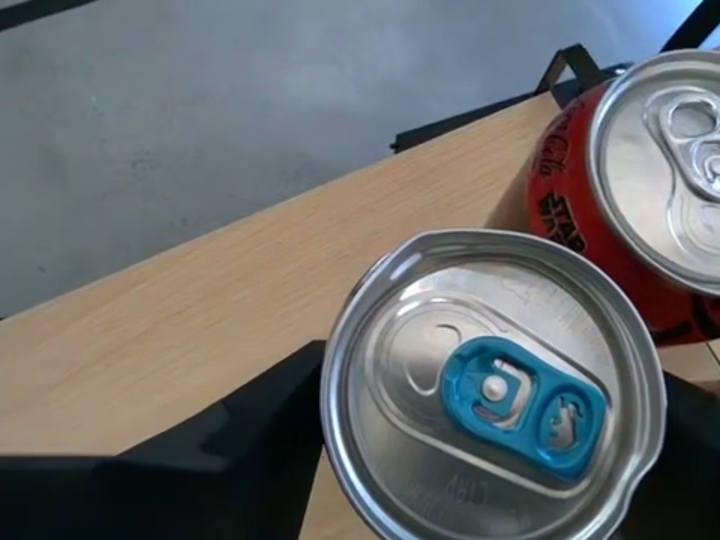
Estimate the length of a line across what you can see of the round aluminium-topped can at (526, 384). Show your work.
Physical size ≈ 5.2 cm
Opposite edges: (323, 382), (663, 386)
Size in pixels = √((663 - 323)² + (386 - 382)²) = 340 px
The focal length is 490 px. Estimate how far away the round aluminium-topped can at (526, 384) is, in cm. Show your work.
Distance = focal length × physical size / size in pixels = 490 × 5.2 / 340 = 7.5 cm
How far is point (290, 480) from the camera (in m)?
0.077
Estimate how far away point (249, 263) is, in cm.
20.8
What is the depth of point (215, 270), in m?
0.206
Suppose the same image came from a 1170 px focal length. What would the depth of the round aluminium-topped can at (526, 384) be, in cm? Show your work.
Distance = focal length × physical size / size in pixels = 1170 × 5.2 / 340 = 17.9 cm
